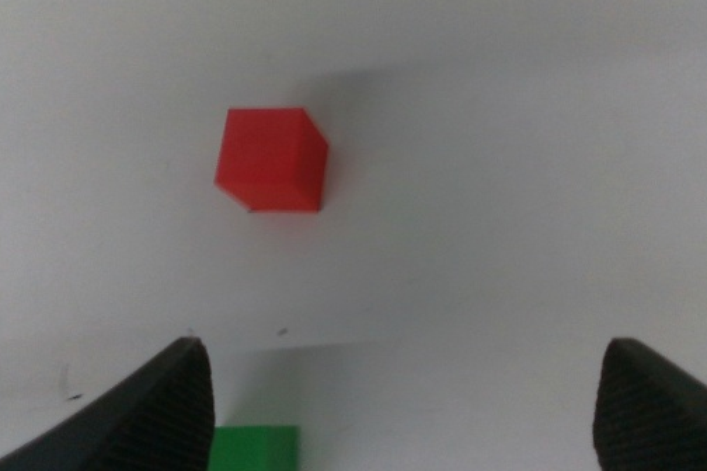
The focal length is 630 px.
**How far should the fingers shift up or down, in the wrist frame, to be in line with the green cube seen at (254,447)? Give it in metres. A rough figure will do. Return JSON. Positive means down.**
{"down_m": 0.15}

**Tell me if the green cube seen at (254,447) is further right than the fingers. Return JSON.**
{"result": false}

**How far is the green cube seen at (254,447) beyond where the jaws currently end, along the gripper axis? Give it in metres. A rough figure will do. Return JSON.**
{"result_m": 0.16}

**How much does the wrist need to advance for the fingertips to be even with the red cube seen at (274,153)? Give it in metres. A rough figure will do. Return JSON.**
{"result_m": 0.25}

